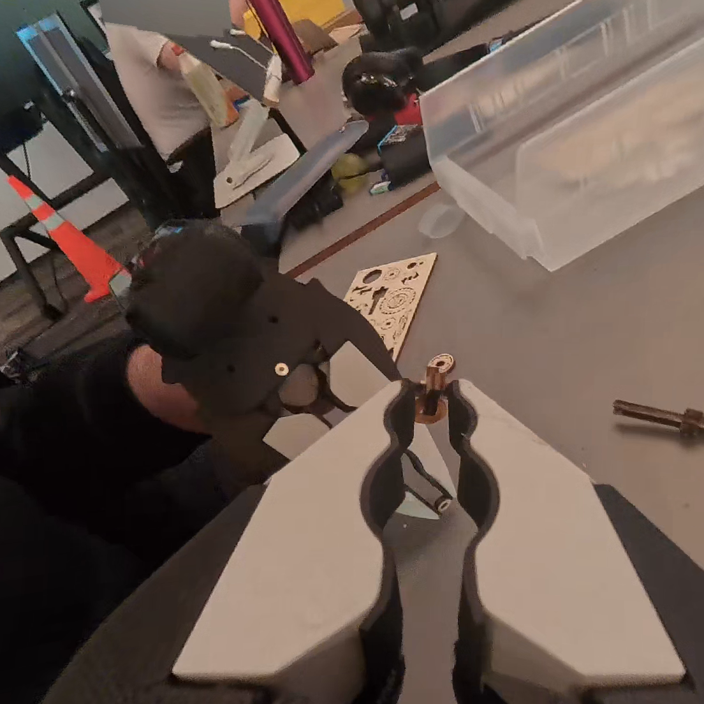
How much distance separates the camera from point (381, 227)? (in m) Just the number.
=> 0.608
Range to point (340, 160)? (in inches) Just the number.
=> 27.8
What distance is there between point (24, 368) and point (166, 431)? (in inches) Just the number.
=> 129.8
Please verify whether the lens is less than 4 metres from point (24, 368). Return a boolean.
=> True
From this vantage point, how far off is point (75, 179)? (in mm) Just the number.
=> 4074
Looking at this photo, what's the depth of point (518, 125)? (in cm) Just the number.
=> 52.6
